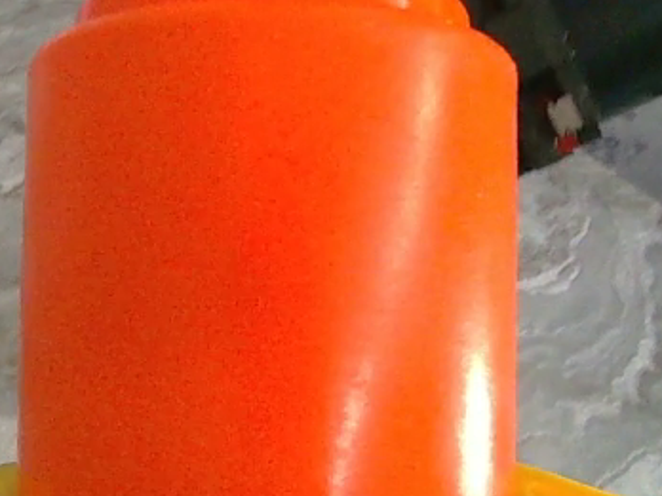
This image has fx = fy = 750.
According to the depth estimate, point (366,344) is 6 centimeters from the camera.
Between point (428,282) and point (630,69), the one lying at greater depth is point (630,69).
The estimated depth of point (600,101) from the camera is 24 centimeters.
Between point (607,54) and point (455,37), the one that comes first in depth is point (455,37).
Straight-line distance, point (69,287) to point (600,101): 21 centimeters.
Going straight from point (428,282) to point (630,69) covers 19 centimeters.
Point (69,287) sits 6 centimeters from the camera.
